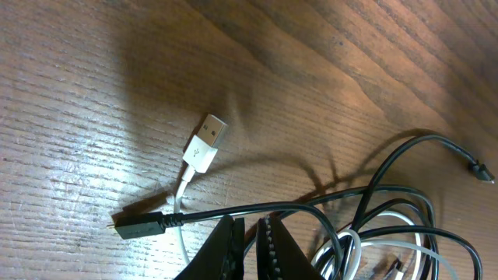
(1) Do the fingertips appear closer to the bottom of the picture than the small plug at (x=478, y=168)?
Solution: Yes.
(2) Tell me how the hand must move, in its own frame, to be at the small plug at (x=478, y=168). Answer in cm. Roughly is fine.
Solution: Move 18 centimeters to the right, 4 centimeters down and 10 centimeters forward.
